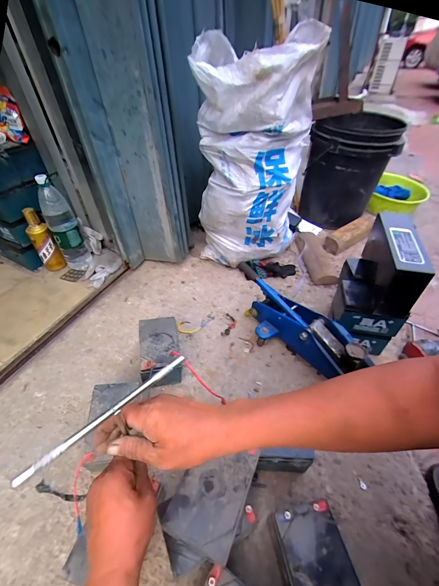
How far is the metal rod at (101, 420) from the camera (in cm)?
27.1
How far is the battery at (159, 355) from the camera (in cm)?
69.9
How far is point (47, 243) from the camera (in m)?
0.906
